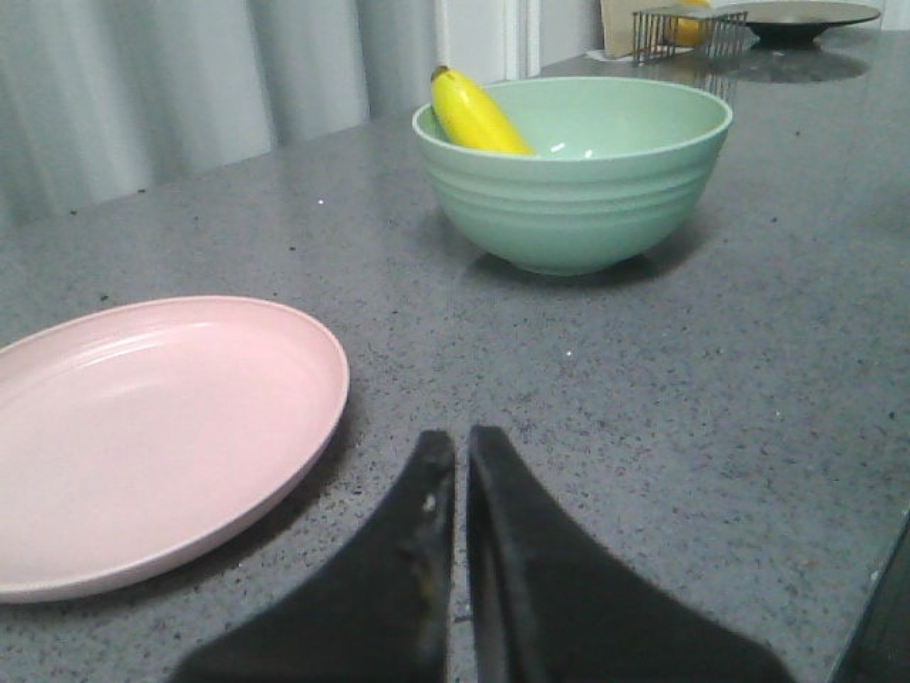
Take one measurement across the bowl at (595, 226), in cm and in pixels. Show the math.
Real size ≈ 15.9 cm
Opposite edges: (430, 175), (708, 175)
Size in pixels = 708 - 430 = 278 px
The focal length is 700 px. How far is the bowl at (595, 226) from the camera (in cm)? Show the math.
Depth = focal length * real size / size in pixels = 700 * 15.9 / 278 = 40.0 cm
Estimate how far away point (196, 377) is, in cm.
36.7
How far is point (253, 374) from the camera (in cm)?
36.6
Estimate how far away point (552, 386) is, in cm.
35.3
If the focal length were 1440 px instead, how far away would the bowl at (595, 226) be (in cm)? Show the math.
Depth = focal length * real size / size in pixels = 1440 * 15.9 / 278 = 82.4 cm
